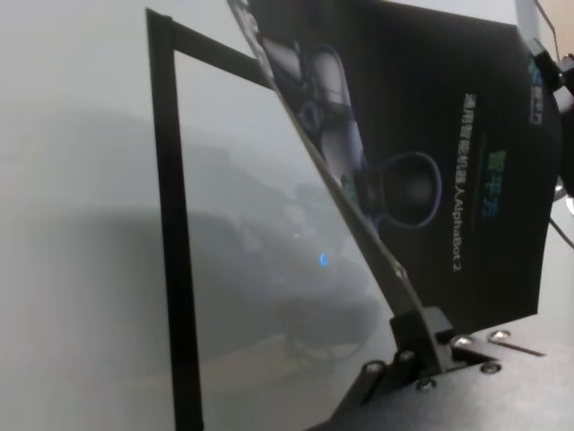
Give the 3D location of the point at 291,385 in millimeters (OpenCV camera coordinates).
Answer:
(-1, 95, 320)

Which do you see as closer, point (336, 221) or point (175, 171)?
point (175, 171)

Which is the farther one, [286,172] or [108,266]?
[286,172]

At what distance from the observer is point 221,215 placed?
294 mm

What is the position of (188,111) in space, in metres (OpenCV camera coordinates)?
(-0.055, -0.060, 0.284)

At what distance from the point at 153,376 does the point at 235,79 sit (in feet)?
0.562

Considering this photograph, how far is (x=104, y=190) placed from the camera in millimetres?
245

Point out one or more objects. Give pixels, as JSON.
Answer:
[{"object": "poster", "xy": [430, 136]}]

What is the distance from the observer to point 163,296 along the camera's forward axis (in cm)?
26.2

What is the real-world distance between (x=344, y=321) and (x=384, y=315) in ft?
0.197

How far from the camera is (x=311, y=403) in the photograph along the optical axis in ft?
1.094

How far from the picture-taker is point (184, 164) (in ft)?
0.907

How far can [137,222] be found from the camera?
256 mm

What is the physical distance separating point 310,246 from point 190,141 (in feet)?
0.375

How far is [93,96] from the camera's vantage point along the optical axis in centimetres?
24.5

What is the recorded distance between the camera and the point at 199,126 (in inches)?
11.38
